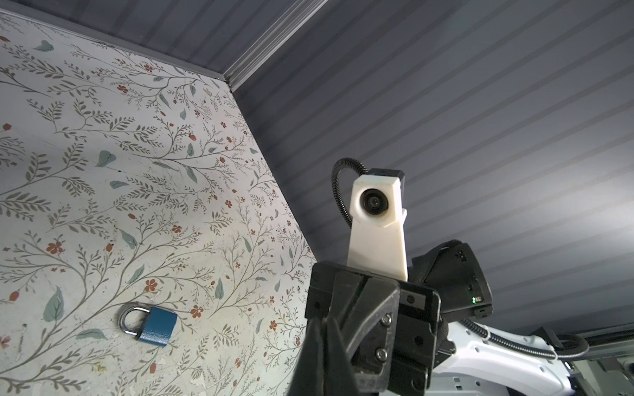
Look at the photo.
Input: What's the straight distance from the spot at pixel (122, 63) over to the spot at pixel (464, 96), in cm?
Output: 70.2 cm
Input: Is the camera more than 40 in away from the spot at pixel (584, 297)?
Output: no
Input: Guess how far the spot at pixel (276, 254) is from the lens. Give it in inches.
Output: 22.3 in
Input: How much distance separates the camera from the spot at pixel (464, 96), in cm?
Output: 54.2 cm
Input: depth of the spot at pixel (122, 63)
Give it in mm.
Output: 433 mm
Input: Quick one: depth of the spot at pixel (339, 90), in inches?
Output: 25.3 in
